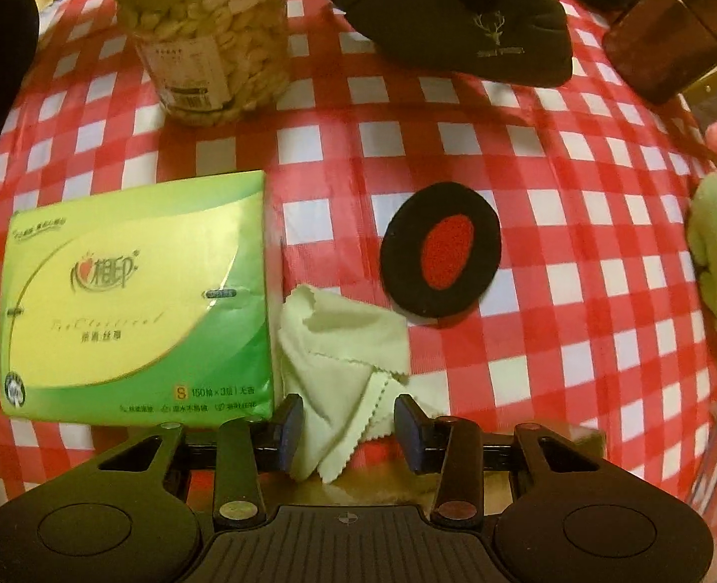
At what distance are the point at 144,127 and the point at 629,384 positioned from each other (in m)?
0.393

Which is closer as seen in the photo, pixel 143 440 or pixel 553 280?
pixel 143 440

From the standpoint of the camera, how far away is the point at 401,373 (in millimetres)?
185

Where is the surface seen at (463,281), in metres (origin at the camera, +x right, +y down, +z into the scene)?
(0.059, -0.006, 0.205)

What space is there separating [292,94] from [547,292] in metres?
0.214

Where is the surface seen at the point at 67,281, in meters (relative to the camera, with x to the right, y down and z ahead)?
(-0.105, -0.005, 0.105)

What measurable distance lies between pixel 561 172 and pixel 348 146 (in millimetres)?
159

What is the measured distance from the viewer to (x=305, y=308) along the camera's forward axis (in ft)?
0.549

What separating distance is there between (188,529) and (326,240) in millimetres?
174

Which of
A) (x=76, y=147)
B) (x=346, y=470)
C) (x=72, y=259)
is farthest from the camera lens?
(x=76, y=147)

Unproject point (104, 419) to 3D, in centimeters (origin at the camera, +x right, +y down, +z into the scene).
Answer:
(-8.7, 4.3, 10.1)

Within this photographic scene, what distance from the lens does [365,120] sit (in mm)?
229

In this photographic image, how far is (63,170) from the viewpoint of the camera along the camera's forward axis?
197 mm

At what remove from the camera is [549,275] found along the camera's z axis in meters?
0.221

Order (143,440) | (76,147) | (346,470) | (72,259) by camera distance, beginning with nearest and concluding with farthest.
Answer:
1. (143,440)
2. (72,259)
3. (346,470)
4. (76,147)

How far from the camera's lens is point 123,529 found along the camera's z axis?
0.149 feet

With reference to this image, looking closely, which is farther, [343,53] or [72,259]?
[343,53]

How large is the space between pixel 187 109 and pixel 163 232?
0.141 meters

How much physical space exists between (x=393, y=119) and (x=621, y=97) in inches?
10.67

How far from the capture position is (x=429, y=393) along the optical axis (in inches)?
7.78

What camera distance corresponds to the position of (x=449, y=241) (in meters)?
0.210

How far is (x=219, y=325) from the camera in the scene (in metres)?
0.111

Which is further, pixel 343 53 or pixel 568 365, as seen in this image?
pixel 343 53
